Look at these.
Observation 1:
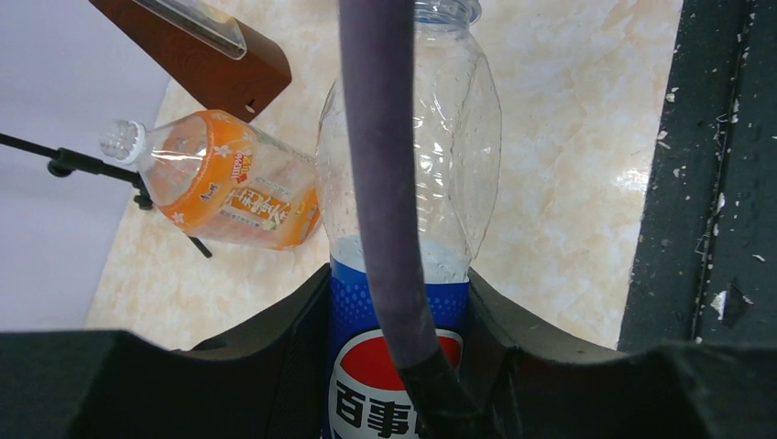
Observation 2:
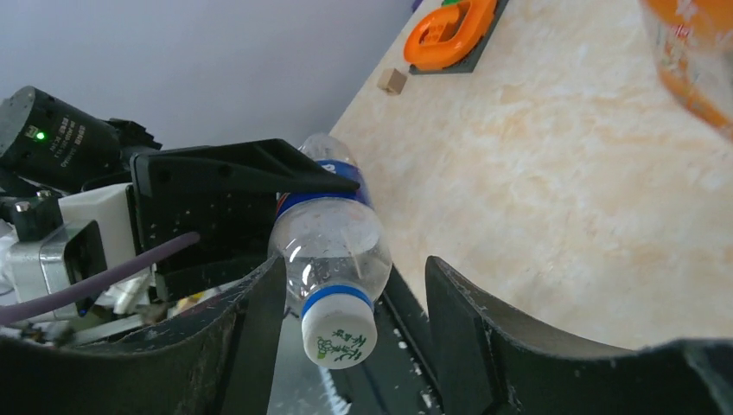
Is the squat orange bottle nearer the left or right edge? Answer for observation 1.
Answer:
left
